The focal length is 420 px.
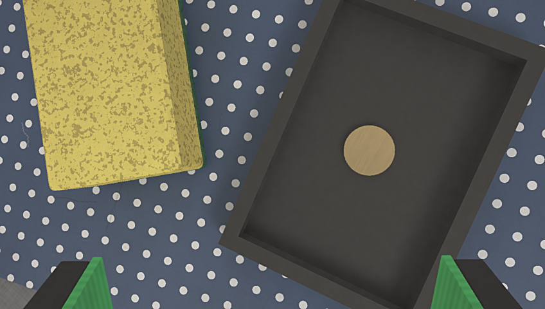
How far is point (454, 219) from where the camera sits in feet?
0.626

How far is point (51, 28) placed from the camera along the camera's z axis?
19.5 centimetres

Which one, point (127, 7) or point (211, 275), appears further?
point (211, 275)

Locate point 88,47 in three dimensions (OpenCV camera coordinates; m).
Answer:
(-0.085, -0.049, 0.192)

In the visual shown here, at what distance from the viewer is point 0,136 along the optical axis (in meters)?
0.244

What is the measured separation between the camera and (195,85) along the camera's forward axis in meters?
0.224

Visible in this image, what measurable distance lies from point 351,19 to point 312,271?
0.126m

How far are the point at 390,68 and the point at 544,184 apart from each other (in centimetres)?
9.1

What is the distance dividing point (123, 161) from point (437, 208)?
150 millimetres

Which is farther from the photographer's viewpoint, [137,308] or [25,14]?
[137,308]

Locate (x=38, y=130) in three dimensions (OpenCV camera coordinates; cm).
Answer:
(-13.5, -1.4, 24.0)

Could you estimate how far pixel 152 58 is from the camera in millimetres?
187

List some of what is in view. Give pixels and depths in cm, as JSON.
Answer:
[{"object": "coin", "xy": [369, 150], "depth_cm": 20.6}, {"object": "sponge", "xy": [114, 90], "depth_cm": 18.9}, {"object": "tray", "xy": [434, 172], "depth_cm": 20.3}]

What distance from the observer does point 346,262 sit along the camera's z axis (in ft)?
0.685

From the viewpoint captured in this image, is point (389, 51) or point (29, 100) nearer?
point (389, 51)

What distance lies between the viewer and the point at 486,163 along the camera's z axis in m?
0.188

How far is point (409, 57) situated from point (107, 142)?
15.0 centimetres

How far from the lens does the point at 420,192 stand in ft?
0.668
